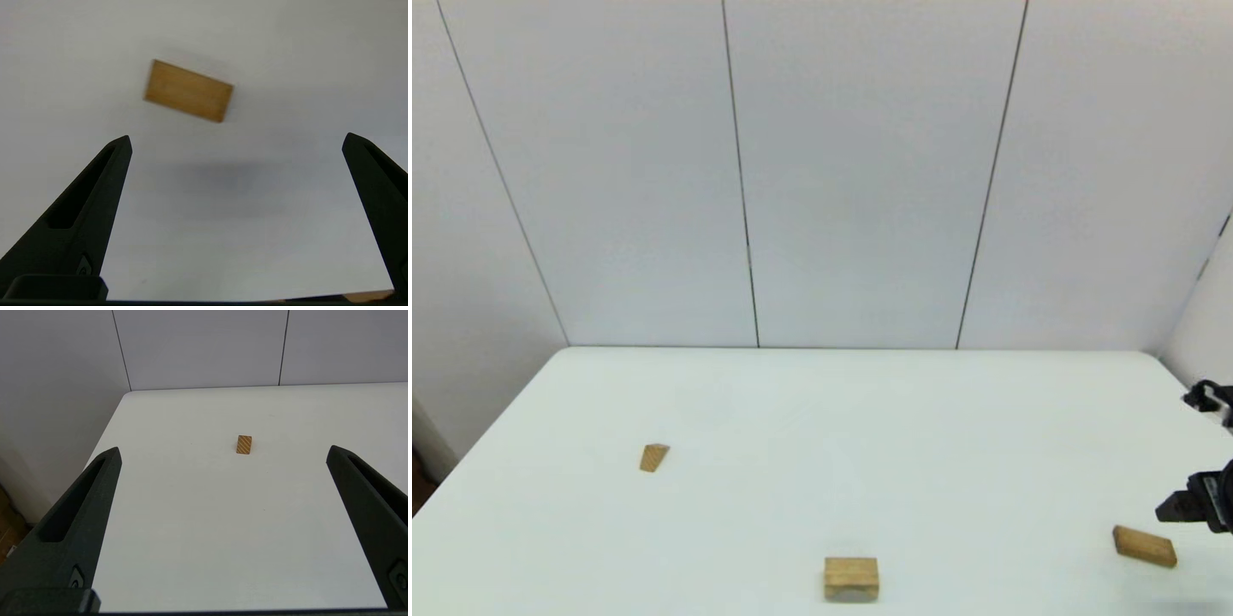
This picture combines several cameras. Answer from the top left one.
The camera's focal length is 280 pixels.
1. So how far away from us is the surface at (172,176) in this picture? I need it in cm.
23.7 centimeters.
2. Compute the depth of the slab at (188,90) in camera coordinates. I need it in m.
0.204 meters.
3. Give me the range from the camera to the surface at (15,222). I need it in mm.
232 millimeters.
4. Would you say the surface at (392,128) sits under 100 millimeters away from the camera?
No.
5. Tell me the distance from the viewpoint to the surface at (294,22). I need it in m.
0.216 meters.
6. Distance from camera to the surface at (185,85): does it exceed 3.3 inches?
Yes.
